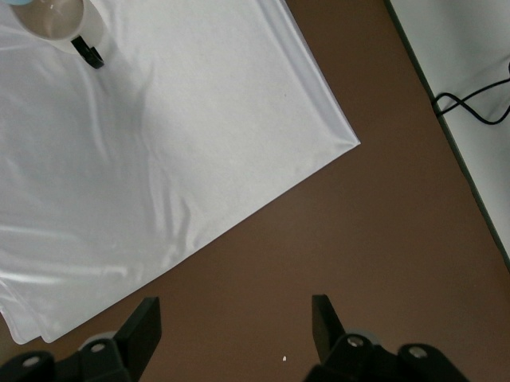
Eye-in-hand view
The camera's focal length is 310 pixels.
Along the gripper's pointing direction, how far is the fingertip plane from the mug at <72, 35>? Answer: 10.8 in.
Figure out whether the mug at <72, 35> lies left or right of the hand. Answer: Left.
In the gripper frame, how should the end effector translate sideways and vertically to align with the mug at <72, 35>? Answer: Left by 9.1 in / up by 9.4 in.
